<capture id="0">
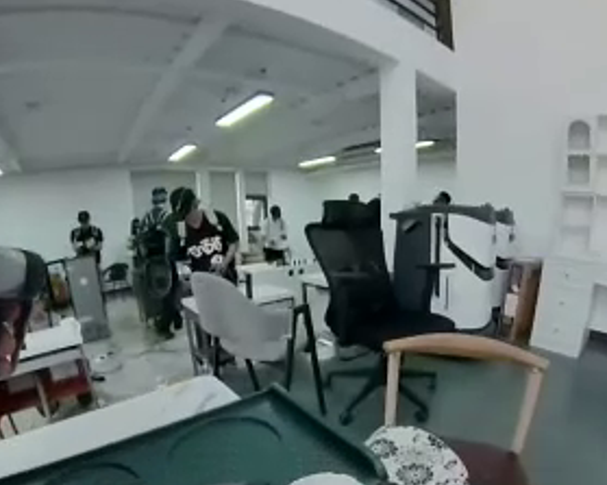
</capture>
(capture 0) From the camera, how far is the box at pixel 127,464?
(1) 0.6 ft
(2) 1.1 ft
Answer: 1
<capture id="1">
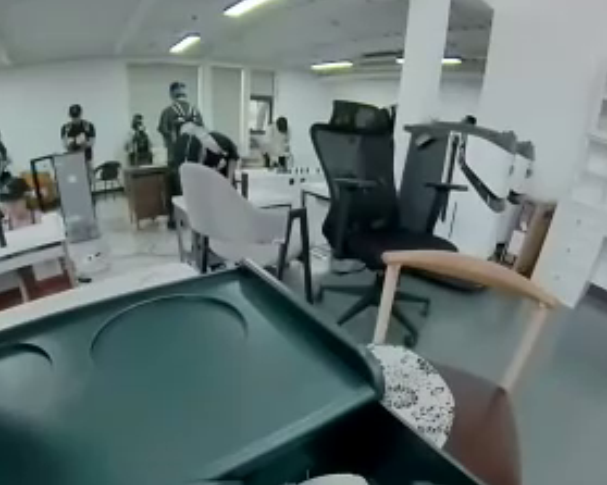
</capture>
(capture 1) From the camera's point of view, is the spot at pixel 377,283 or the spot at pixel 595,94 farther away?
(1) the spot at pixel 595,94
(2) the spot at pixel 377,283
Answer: 1
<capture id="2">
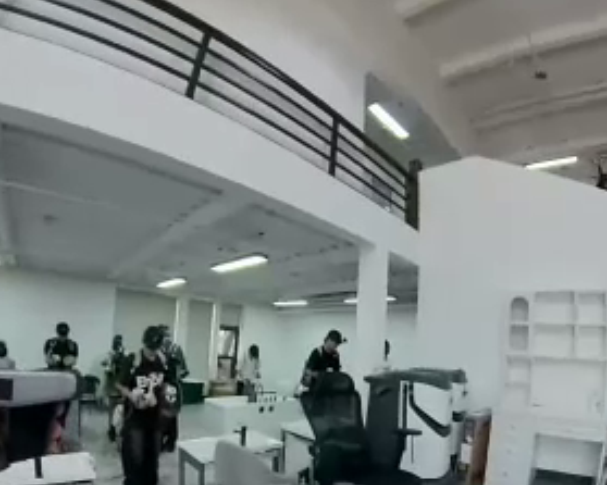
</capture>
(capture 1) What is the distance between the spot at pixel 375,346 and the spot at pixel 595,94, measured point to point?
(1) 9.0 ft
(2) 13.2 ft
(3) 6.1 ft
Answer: 1
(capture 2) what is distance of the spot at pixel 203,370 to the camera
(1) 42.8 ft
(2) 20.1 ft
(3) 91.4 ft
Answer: 2
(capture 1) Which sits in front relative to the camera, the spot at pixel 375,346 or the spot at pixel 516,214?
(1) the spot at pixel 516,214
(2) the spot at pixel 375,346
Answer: 2
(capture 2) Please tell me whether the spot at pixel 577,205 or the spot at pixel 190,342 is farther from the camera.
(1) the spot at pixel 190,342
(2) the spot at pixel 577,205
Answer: 1
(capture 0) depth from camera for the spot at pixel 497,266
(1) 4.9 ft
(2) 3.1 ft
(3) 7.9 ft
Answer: 3
